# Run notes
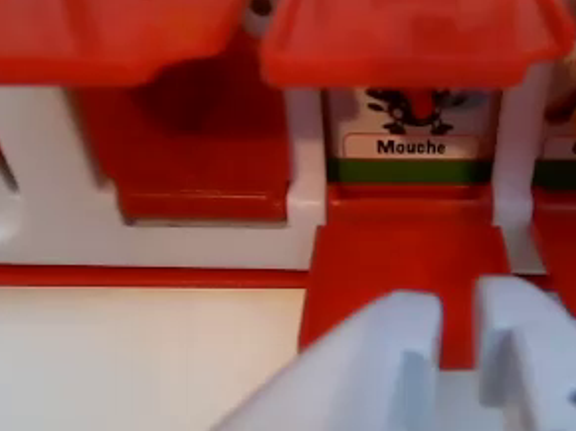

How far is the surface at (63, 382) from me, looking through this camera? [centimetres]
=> 13.3
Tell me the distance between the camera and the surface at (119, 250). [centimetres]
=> 11.7
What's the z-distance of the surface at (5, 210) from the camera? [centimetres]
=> 11.6
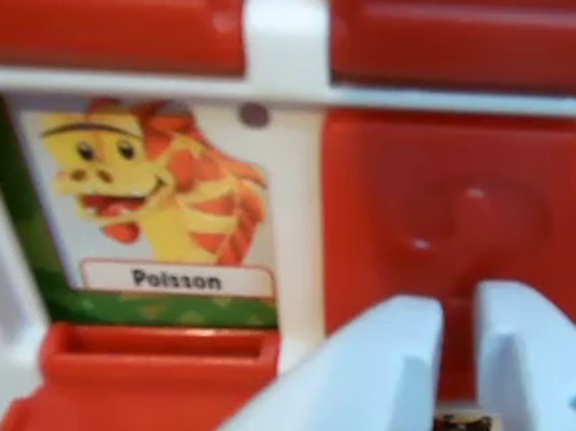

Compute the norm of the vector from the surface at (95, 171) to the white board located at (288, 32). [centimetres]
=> 3.0
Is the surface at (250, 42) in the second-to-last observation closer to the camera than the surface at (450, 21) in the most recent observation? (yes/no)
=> No.
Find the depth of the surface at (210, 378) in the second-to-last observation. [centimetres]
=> 12.8
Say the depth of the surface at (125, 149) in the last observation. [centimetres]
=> 6.9
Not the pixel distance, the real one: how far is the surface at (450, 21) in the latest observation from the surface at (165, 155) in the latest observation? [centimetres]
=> 3.3
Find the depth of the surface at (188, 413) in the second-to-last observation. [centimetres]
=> 12.8
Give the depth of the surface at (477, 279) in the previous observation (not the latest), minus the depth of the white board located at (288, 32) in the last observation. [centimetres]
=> 2.9
